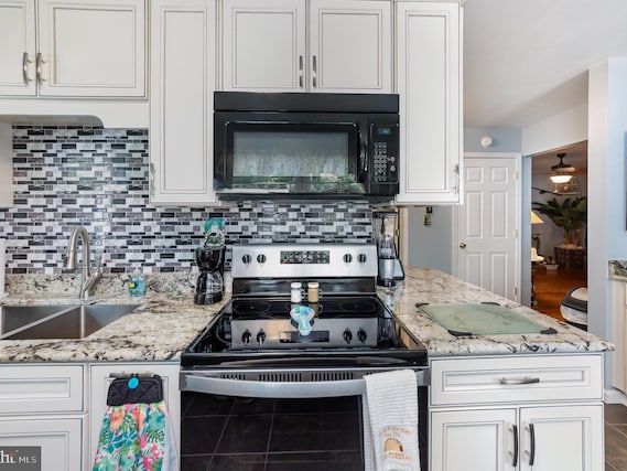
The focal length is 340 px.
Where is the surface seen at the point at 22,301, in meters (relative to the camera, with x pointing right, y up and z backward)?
(-1.29, -0.29, -1.53)

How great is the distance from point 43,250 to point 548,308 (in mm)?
5895

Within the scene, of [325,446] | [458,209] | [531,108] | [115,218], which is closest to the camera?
[325,446]

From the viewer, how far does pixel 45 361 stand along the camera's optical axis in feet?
3.18

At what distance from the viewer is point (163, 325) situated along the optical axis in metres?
1.20

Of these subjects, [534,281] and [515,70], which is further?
[534,281]

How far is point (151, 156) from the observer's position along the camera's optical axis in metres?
1.45

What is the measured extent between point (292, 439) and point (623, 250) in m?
2.75

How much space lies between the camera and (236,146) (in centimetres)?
140

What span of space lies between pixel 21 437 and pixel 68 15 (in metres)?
1.56

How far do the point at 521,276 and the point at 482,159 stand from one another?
1575mm

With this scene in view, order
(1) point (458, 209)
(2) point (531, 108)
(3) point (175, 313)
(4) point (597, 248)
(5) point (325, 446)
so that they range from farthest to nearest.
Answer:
1. (1) point (458, 209)
2. (2) point (531, 108)
3. (4) point (597, 248)
4. (3) point (175, 313)
5. (5) point (325, 446)

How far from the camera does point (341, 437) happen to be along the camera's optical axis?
3.13 feet

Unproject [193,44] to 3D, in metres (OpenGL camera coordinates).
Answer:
(-0.51, 0.81, -1.45)

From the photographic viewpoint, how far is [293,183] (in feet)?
4.58

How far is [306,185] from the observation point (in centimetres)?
140

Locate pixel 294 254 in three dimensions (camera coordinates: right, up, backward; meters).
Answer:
(-0.09, -0.09, -1.65)

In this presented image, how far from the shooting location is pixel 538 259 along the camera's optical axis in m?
5.38

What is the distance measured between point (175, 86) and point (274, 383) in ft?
4.10

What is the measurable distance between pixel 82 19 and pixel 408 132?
1456 millimetres

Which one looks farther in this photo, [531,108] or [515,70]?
[531,108]

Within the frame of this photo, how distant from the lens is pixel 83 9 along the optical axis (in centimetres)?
143
